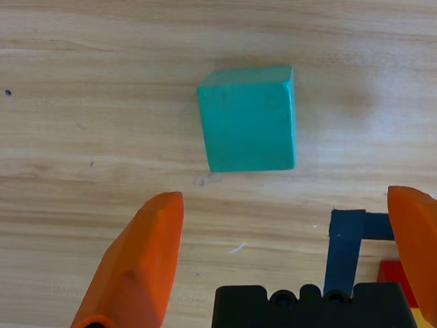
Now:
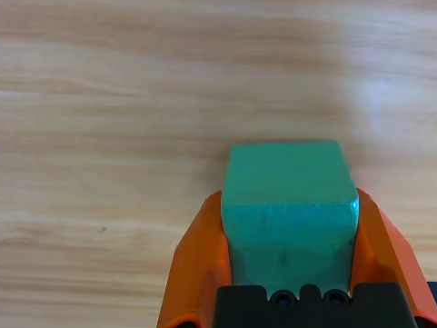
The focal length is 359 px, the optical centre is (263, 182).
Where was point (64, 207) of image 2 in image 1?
[62, 144]
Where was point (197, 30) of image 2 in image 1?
[155, 2]
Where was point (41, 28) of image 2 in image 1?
[51, 2]
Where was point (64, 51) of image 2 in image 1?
[67, 18]
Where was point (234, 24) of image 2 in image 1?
out of view
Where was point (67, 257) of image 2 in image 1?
[63, 190]
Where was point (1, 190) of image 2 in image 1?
[16, 130]
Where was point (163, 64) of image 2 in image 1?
[133, 27]
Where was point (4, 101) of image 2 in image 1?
[23, 57]
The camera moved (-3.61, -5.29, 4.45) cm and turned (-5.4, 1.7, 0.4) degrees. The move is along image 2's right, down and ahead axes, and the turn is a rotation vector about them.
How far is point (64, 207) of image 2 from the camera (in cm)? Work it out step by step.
In image 1: (62, 144)
Lens distortion: small
Corrected for the turn = (62, 144) rotated by (5.4, -1.7, -0.4) degrees = (44, 110)
Disparity in y = 110 - 207 = -97 px
Pixels from centre = 110 - 182 = -72 px
Depth = (focal length * move down - pixels from centre * move ahead) / disparity = (359 * (-5.29) - (-72) * 4.45) / (-97) = (-1899.11 - (-320.4)) / (-97) = -1578.71 / (-97) = 16.3 cm
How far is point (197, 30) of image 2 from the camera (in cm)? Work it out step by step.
In image 1: (155, 2)
Lens distortion: small
Corrected for the turn = (155, 2) rotated by (5.4, -1.7, -0.4) degrees = (136, -44)
Disparity in y = -44 - 30 = -74 px
Pixels from centre = -44 - 182 = -226 px
Depth = (focal length * move down - pixels from centre * move ahead) / disparity = (359 * (-5.29) - (-226) * 4.45) / (-74) = (-1899.11 - (-1005.7)) / (-74) = -893.41 / (-74) = 12.1 cm
